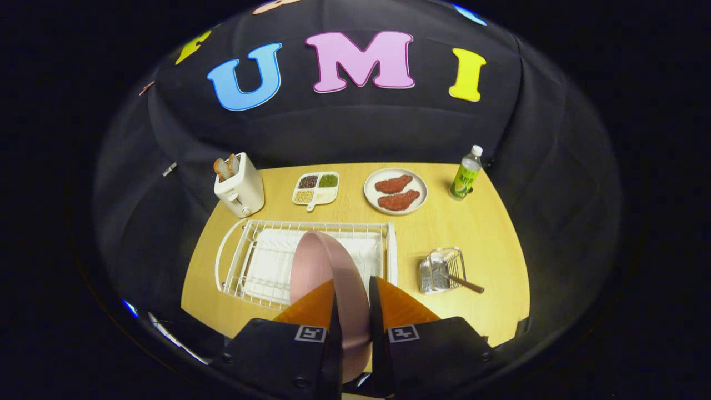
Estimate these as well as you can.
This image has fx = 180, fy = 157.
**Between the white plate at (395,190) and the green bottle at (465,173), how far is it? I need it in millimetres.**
221 millimetres

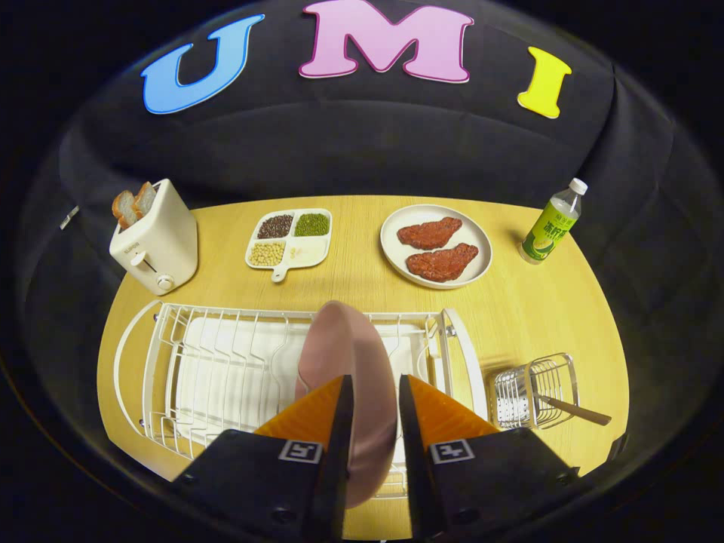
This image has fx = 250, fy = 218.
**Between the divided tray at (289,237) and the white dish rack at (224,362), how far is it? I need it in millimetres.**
256 millimetres

